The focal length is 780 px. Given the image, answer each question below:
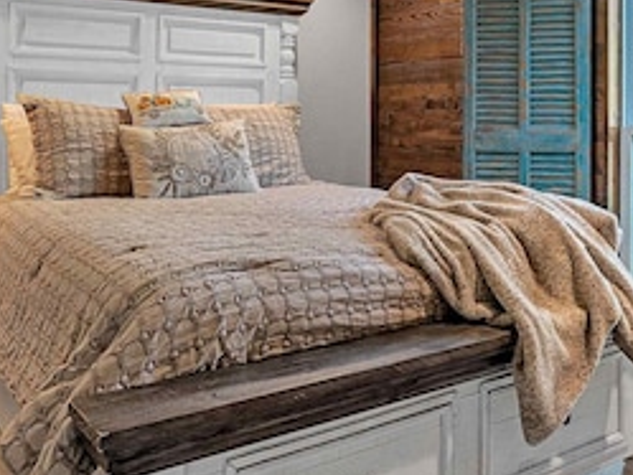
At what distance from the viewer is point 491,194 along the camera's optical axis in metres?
2.33

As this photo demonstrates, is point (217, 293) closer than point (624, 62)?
Yes

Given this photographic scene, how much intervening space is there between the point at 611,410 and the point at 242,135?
1837 millimetres

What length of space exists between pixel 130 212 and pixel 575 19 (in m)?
2.06

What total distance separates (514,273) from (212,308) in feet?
2.74

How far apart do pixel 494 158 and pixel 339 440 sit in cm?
215

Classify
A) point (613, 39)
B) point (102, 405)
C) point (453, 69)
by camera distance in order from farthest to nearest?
1. point (453, 69)
2. point (613, 39)
3. point (102, 405)

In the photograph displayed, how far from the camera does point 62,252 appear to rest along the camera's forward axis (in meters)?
2.15

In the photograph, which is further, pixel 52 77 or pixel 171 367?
pixel 52 77

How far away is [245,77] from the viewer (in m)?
4.03

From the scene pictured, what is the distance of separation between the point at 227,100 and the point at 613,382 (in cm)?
244

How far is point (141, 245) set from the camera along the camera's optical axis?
1992mm

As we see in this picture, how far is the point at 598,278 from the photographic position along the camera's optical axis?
2.07 metres

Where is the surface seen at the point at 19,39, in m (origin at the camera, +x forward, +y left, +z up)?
(3.45, 1.31, 0.89)

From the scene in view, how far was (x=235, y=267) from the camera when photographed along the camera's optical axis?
1.79 meters

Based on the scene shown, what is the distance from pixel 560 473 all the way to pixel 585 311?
1.50 feet

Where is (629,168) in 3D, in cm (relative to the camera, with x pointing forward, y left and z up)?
(333, -137, 31)

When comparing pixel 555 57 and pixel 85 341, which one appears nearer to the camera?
pixel 85 341

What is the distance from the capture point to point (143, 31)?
12.2ft

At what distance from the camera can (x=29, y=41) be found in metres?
3.47

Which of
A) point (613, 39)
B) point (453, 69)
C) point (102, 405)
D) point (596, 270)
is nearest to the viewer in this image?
point (102, 405)

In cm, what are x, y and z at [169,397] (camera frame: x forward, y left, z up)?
(158, 28, -30)

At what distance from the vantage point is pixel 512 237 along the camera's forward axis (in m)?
2.14
